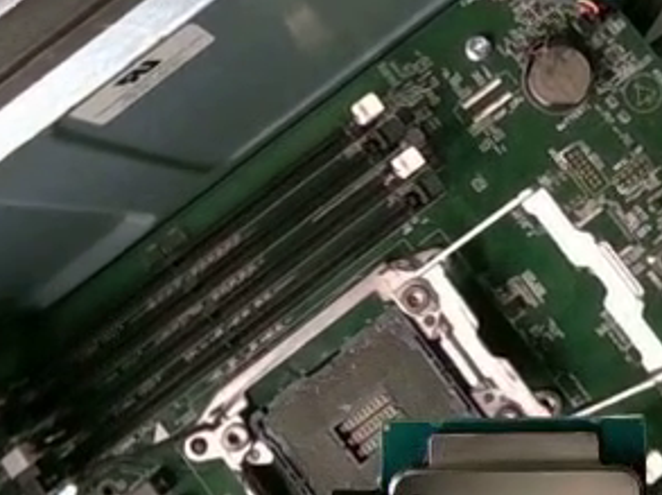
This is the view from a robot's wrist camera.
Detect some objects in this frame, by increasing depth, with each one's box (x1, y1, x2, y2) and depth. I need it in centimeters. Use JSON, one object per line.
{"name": "black RAM slot", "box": [72, 174, 386, 411], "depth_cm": 28.3}
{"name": "black RAM slot", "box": [63, 120, 404, 364], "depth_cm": 28.4}

